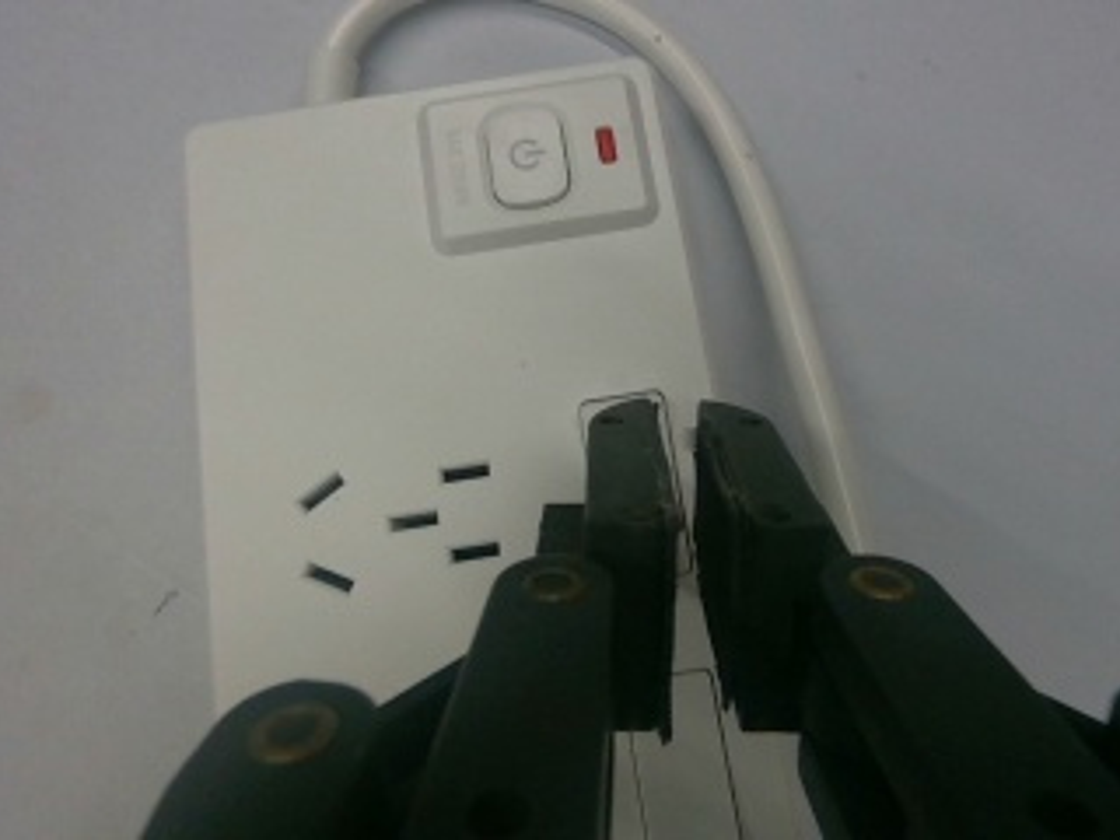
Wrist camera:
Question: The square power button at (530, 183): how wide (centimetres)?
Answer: 3.7 cm.

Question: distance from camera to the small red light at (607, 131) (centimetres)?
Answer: 12.9 cm.

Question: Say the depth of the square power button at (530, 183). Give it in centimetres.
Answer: 12.7 cm.

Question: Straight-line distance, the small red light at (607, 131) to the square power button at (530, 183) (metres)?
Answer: 0.016 m.

